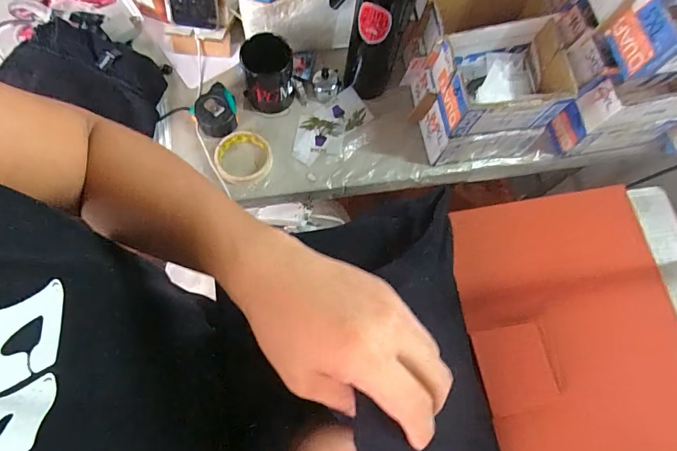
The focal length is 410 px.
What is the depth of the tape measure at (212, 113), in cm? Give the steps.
Opposite edges: (216, 82), (216, 139)
Real span ≈ 9.6 cm
Span in pixels = 139 - 82 = 57 px
Depth = focal length · real span / span in pixels = 410 · 9.6 / 57 = 69.1 cm
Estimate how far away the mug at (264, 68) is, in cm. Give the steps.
Opposite edges: (265, 32), (269, 114)
Real span ≈ 13.5 cm
Span in pixels = √((269 - 265)² + (114 - 32)²) = 82 px
Depth = focal length · real span / span in pixels = 410 · 13.5 / 82 = 67.5 cm
